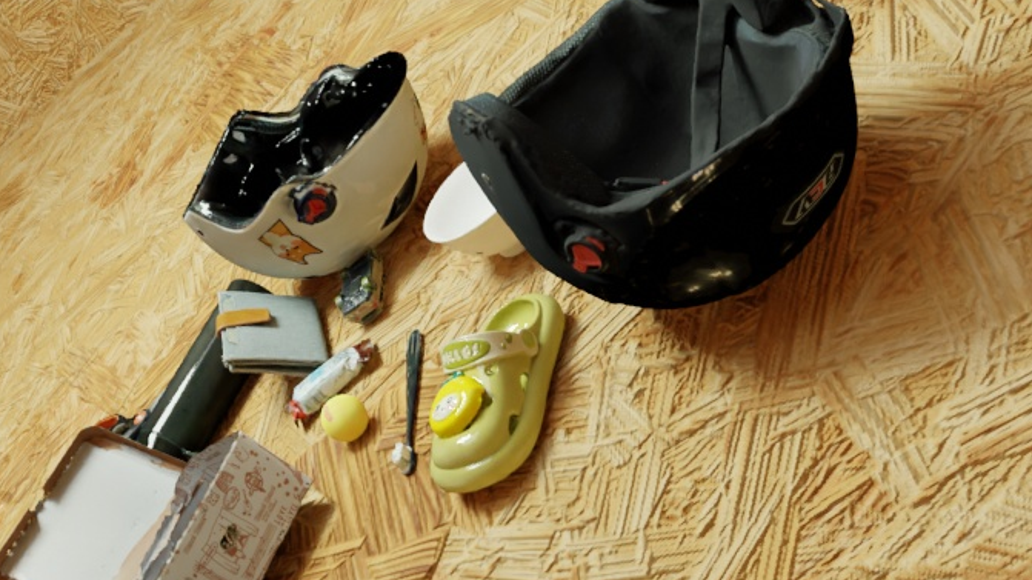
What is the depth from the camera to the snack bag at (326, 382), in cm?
128.5
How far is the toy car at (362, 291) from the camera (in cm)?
134.5
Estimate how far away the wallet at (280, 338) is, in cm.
136.1
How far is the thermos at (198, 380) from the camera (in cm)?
141.7
